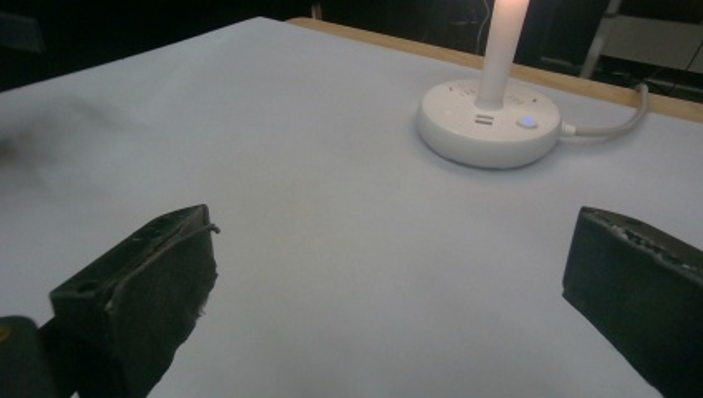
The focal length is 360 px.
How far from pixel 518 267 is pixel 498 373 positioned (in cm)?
6.9

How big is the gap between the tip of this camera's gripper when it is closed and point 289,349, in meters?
0.109

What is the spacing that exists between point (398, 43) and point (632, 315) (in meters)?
0.567

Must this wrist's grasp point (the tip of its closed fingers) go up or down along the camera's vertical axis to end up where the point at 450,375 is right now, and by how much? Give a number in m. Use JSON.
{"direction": "down", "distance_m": 0.078}

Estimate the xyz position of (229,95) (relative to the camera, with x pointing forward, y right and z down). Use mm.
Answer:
(408, -138, -117)

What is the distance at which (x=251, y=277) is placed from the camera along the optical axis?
21.9 cm

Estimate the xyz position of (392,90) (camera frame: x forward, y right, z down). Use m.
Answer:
(0.404, 0.046, -0.121)

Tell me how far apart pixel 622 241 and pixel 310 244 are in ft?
0.611

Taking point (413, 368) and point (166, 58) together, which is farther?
point (166, 58)

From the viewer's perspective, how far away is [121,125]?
36.2cm

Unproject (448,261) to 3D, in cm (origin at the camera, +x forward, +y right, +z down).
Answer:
(22.3, 6.0, 3.9)

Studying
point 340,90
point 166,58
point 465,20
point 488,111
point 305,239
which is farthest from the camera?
point 465,20

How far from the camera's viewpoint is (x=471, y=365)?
0.175 m

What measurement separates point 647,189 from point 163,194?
367 millimetres

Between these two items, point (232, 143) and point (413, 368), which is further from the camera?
point (232, 143)

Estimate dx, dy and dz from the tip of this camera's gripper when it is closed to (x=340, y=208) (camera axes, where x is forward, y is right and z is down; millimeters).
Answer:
(150, -16, 0)

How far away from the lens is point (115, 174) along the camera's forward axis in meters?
0.300

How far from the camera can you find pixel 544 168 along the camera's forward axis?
290 mm

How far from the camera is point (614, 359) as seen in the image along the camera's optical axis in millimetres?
175

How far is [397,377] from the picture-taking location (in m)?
0.172

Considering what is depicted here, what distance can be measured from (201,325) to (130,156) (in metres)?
0.201

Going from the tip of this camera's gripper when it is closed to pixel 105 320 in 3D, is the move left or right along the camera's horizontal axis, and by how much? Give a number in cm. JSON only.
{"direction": "left", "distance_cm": 4.5}

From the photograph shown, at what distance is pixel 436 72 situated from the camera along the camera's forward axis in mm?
440

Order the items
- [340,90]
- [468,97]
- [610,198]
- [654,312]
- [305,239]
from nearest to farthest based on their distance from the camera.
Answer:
[654,312]
[305,239]
[610,198]
[468,97]
[340,90]

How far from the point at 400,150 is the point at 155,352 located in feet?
0.897

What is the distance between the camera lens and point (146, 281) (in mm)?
62

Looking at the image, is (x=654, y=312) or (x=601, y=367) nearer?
(x=654, y=312)
